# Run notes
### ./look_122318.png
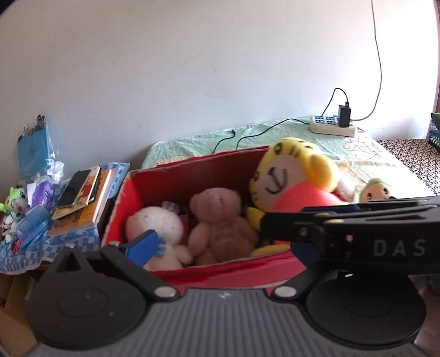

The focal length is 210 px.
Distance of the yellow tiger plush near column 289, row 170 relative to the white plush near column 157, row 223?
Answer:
~177 millimeters
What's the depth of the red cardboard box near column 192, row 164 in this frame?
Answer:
~321 millimeters
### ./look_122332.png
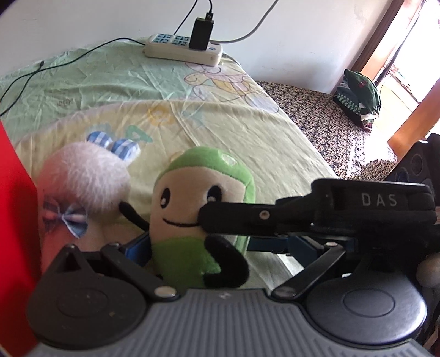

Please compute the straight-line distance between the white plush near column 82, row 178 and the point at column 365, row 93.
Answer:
~1044 millimeters
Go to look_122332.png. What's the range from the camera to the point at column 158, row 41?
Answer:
~333 millimeters
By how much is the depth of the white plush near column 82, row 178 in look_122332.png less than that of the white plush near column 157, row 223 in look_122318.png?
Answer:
137 millimeters
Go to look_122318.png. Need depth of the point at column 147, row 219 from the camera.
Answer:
~243 millimeters
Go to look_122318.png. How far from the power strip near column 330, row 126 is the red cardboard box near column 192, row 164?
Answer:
~499 millimeters
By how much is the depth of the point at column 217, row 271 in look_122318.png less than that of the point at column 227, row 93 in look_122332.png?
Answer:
159 millimeters
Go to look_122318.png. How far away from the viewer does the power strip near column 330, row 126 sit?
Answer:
~590 millimeters
